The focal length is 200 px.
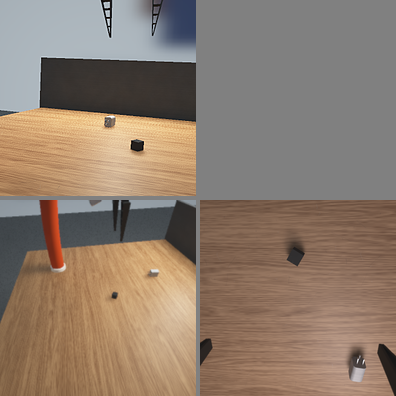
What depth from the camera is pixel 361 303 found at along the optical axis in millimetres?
408

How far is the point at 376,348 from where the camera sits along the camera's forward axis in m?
0.45

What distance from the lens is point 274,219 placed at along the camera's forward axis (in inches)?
14.38

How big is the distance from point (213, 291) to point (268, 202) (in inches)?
8.53

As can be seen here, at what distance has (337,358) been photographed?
1.539 ft

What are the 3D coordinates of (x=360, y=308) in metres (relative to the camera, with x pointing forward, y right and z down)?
(0.413, 0.130, 0.022)

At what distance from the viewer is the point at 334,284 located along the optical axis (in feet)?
1.31

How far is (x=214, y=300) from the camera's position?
446mm

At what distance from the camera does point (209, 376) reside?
538mm

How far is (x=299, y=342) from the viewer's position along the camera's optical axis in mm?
464

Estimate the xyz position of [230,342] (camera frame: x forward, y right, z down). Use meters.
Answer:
(0.486, -0.158, 0.104)

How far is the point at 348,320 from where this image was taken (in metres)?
0.43

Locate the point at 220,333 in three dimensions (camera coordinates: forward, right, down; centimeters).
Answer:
(48.0, -17.9, 8.3)

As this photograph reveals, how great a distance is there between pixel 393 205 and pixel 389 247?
0.235 feet

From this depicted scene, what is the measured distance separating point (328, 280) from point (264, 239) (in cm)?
14.4

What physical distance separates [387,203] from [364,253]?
89 millimetres
